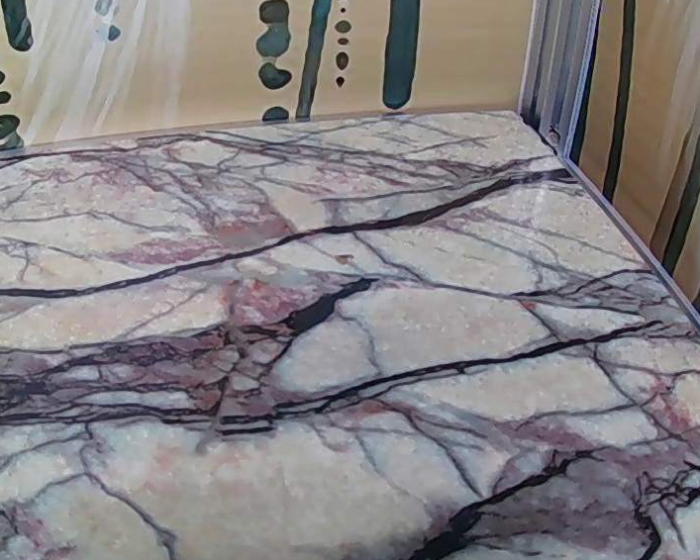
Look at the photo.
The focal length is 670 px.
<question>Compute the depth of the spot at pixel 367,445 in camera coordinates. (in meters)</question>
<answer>Approx. 0.24 meters.</answer>
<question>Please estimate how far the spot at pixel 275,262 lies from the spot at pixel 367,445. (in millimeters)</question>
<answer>Approx. 110 millimeters.</answer>
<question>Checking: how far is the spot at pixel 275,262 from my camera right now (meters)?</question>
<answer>Approx. 0.31 meters.</answer>
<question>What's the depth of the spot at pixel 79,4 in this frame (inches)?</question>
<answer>Approx. 14 inches.</answer>
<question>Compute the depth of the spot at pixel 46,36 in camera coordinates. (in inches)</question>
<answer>Approx. 15 inches.</answer>
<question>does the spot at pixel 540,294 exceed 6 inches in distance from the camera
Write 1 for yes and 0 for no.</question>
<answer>1</answer>
